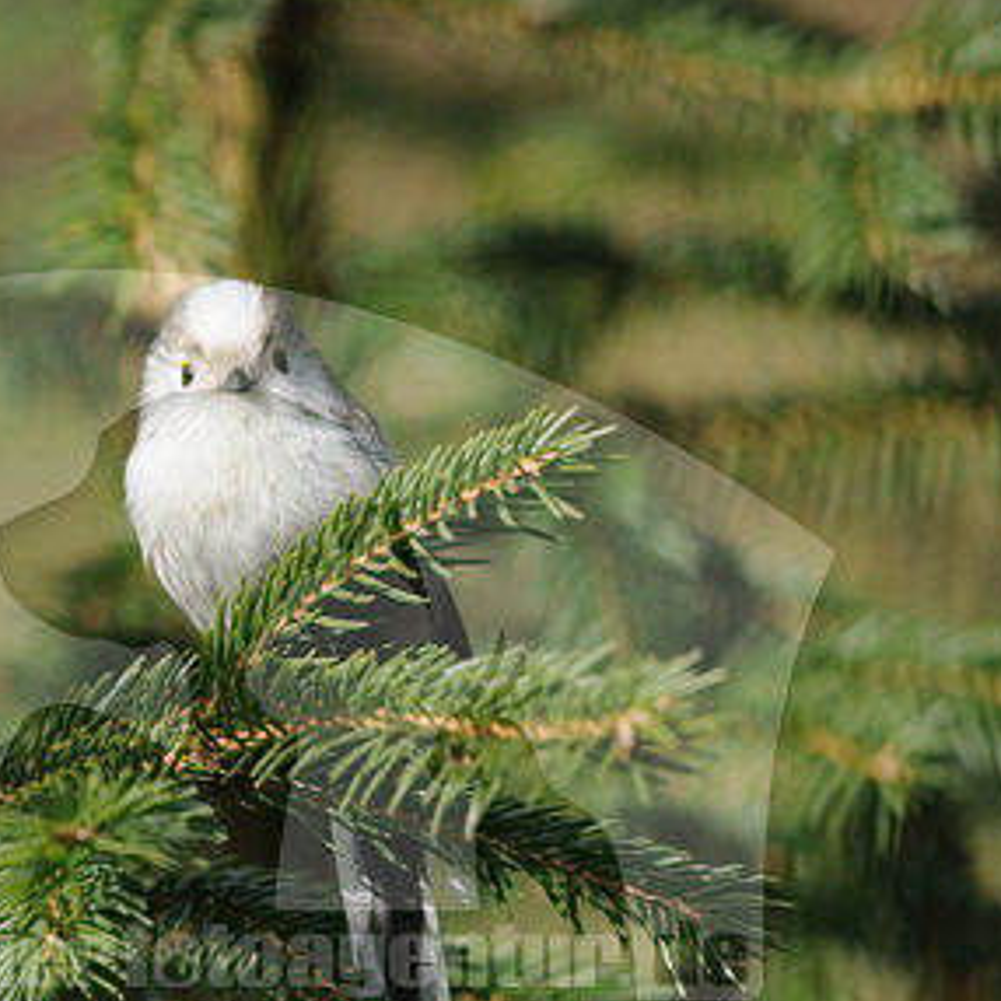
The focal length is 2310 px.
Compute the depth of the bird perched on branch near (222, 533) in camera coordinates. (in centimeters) 31.5
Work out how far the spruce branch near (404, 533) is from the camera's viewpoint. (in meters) 0.294
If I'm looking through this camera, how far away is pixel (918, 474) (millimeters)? 455
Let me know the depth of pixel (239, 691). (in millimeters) 302
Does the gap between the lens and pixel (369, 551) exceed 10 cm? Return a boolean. true
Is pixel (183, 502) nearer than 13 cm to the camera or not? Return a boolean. false
